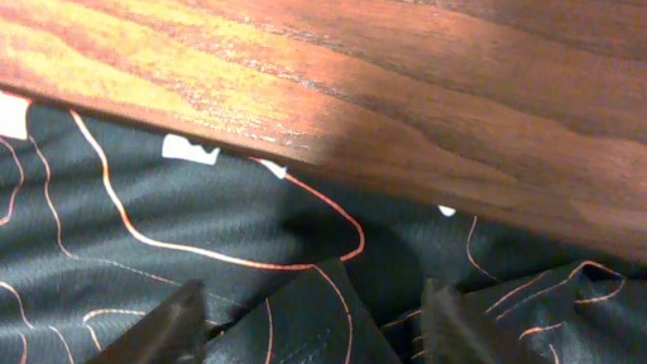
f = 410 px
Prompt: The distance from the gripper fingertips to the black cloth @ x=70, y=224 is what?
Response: 9.5 cm, roughly.

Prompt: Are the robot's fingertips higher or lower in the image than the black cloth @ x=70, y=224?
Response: The robot's fingertips are lower in the image.

